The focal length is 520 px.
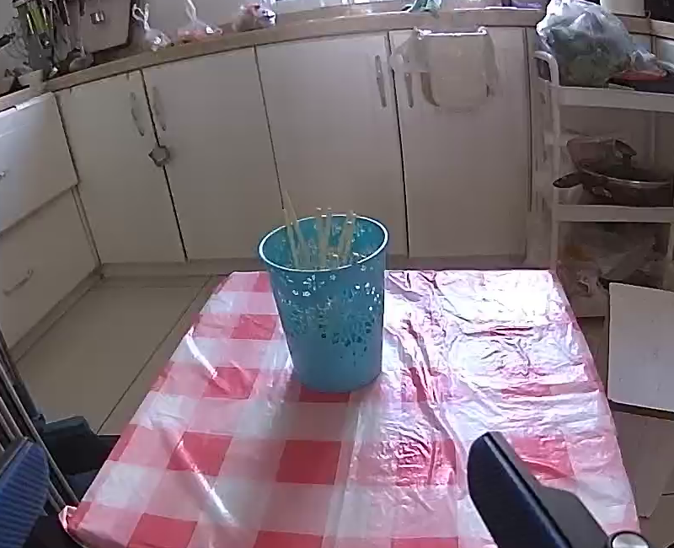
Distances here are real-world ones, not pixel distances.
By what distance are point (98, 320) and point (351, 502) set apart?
4.595ft

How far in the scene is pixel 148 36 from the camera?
4.835 feet

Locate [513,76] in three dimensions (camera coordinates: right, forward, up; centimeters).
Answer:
(47.8, 124.5, 51.7)

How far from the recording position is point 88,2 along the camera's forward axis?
1689 millimetres

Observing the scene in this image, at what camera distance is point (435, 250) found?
153.5 centimetres

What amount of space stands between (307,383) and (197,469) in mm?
156

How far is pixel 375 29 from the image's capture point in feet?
4.126

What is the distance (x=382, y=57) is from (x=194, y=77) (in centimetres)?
54.2

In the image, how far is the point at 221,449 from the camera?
478 mm

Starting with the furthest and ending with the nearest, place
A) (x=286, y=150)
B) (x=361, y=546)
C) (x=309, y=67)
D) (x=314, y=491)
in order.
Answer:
1. (x=286, y=150)
2. (x=309, y=67)
3. (x=314, y=491)
4. (x=361, y=546)

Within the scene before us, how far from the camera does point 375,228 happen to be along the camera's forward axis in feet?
1.770

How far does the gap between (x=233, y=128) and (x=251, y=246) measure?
0.390 meters

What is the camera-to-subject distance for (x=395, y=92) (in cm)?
132.7

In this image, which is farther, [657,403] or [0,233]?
[0,233]

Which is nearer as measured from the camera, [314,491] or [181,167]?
[314,491]

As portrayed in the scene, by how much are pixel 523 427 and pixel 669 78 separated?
98.2 centimetres

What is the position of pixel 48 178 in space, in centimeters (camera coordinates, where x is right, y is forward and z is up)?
(-91.3, 145.7, 32.0)

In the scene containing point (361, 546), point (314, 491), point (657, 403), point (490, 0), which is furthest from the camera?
point (490, 0)

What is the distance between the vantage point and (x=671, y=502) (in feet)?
2.545

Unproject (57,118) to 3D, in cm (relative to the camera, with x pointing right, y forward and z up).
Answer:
(-90.1, 147.4, 52.9)

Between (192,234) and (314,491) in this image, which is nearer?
(314,491)

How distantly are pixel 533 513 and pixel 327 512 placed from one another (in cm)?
35.3

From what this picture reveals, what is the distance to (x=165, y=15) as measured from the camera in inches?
69.82
